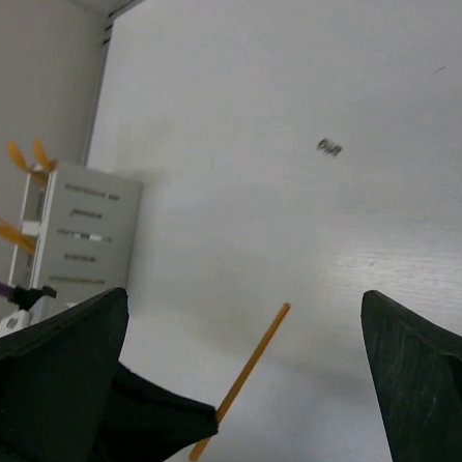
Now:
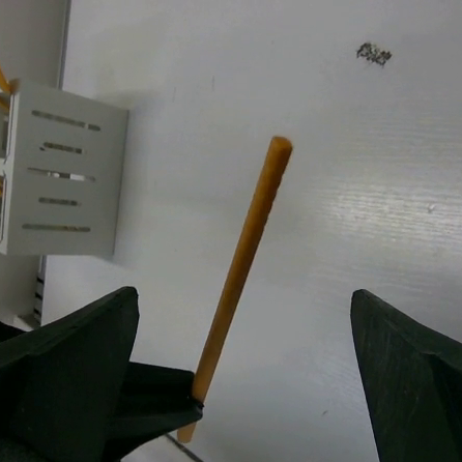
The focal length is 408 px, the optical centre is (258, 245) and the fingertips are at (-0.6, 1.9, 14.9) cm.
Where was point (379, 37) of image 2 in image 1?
[333, 135]
